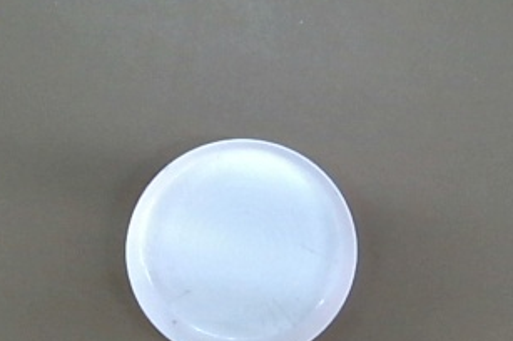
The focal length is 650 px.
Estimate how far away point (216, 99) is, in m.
0.52
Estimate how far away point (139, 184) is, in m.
0.53
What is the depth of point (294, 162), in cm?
51.6
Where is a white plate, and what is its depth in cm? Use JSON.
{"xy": [239, 233], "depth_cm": 53.0}
